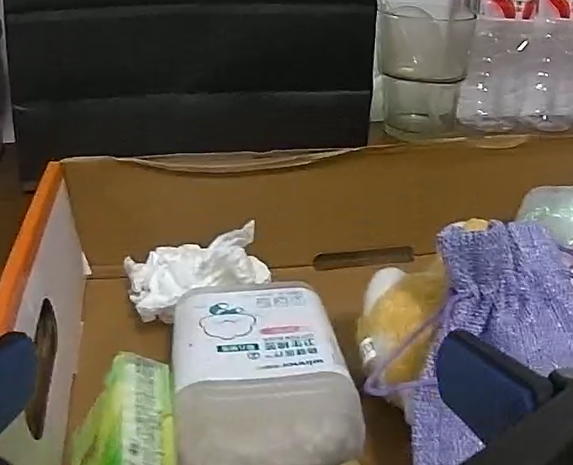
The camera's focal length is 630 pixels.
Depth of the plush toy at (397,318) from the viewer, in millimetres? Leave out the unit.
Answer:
233
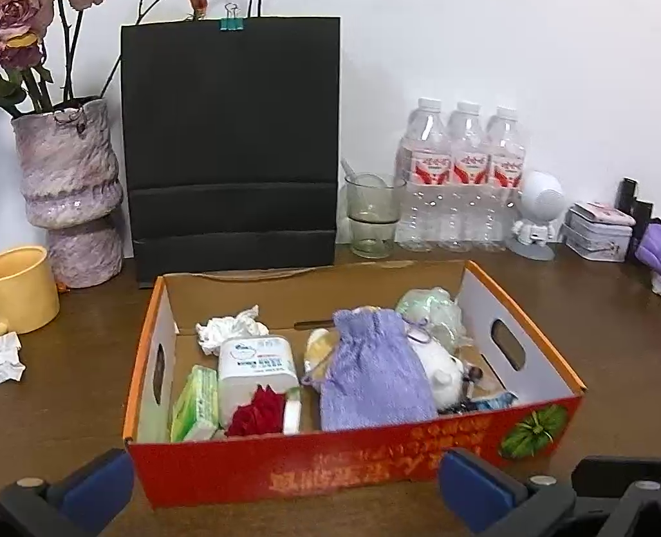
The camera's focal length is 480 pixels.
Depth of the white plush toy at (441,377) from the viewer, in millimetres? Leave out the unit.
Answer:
372
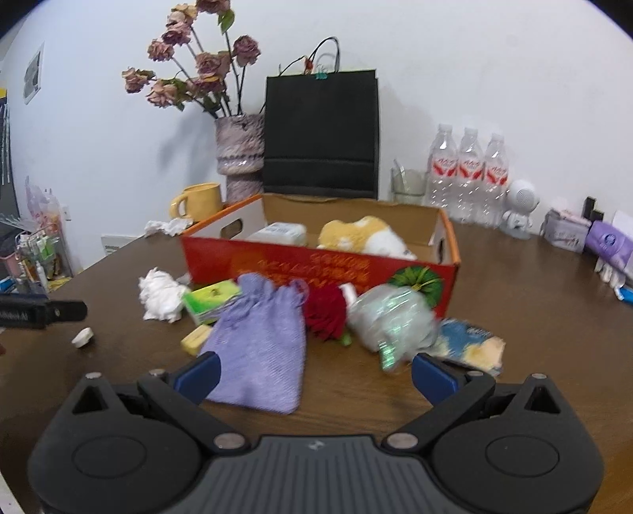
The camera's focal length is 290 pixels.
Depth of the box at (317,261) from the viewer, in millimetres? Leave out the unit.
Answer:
300
